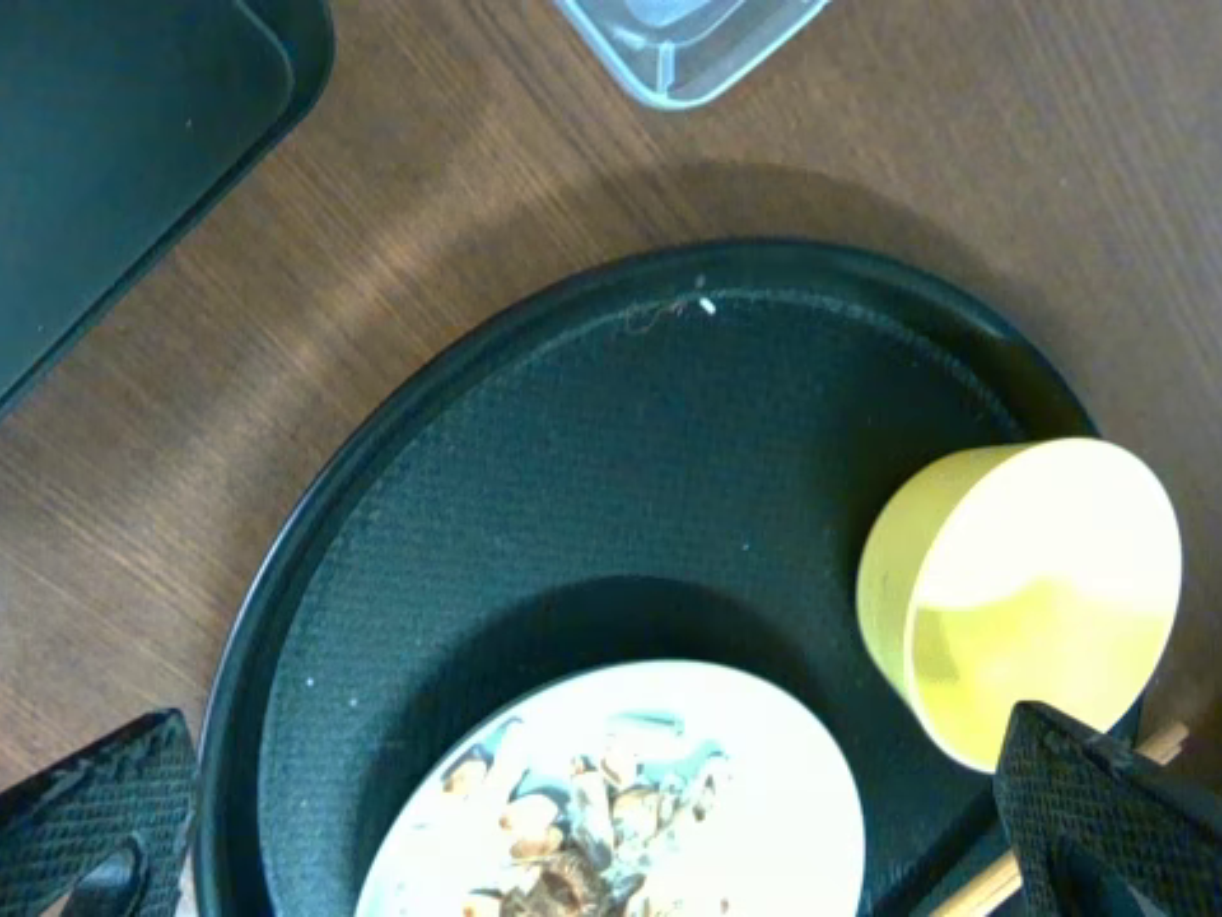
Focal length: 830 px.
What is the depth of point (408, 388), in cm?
24.2
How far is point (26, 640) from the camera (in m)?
0.230
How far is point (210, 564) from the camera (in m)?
0.242
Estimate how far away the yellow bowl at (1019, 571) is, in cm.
29.5
